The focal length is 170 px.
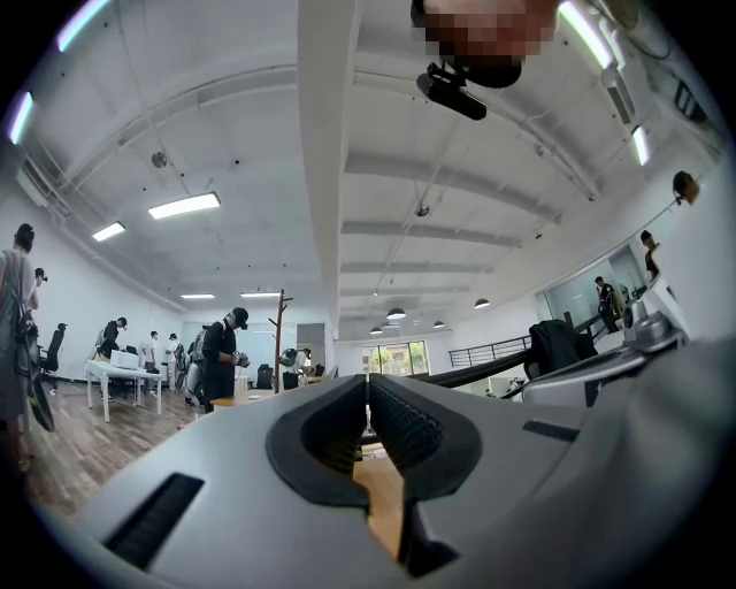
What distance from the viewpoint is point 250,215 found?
2.855 m

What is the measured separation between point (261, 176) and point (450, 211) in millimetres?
3655

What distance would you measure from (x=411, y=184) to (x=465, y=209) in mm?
1510

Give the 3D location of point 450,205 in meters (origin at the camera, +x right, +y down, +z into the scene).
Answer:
(1.747, -1.802, 3.219)

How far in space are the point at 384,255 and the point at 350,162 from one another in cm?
285.3

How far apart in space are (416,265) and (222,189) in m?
5.249

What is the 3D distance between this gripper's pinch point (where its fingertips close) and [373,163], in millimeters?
2900

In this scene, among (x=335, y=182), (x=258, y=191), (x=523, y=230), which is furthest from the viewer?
(x=523, y=230)

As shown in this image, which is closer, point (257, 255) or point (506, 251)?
point (257, 255)

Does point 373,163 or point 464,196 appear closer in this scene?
point 373,163

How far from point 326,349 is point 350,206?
4.210 meters

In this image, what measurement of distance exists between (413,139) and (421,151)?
0.778 feet

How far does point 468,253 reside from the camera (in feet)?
16.366

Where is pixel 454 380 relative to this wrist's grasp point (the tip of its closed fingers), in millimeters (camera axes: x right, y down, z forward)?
(451, 409, 683)

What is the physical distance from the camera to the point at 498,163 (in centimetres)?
217.6

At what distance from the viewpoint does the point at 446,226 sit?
12.627 feet

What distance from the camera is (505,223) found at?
12.188 ft

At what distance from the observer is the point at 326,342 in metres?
5.402

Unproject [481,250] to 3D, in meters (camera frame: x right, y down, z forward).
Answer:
(3.597, -1.297, 4.816)

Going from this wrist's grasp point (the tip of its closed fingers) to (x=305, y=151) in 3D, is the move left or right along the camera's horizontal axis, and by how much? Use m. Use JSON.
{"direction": "left", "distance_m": 0.339}

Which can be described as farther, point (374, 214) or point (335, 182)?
point (374, 214)

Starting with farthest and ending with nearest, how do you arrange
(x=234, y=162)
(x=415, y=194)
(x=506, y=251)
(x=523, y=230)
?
(x=506, y=251) → (x=523, y=230) → (x=415, y=194) → (x=234, y=162)

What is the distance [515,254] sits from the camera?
4970 mm

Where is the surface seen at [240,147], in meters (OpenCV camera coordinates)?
(-1.733, -1.989, 1.673)

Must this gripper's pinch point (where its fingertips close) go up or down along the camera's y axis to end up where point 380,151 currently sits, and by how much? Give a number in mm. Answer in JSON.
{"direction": "up", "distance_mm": 2078}

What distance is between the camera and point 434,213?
343.9 cm

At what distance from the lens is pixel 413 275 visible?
575.9cm
